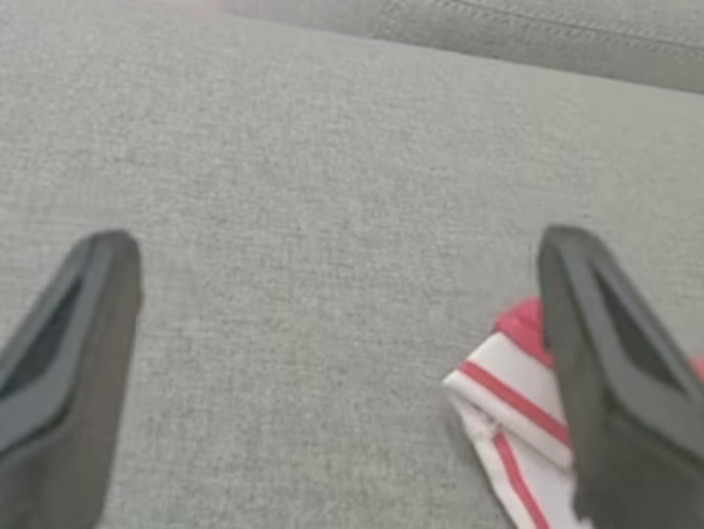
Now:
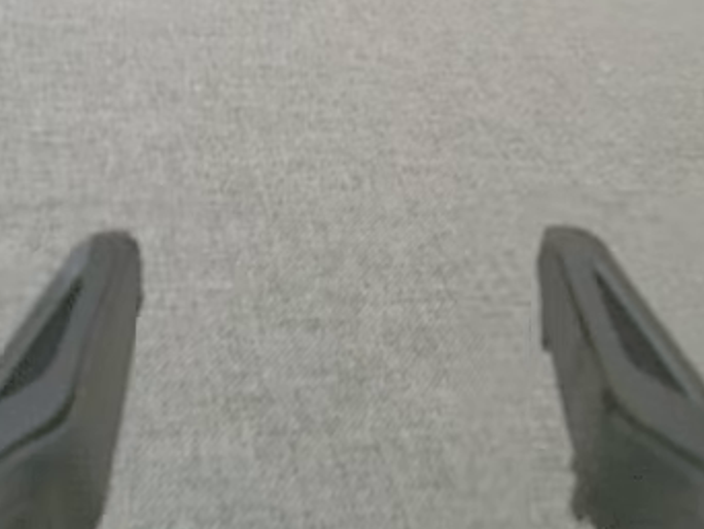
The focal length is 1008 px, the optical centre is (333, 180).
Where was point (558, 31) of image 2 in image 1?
out of view
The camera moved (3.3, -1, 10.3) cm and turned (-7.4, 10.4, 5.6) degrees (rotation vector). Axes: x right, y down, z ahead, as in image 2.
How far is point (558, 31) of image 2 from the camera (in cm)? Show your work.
Match in image 1: out of view, so can't triangulate
Depth by eye ≈ 27.6 cm
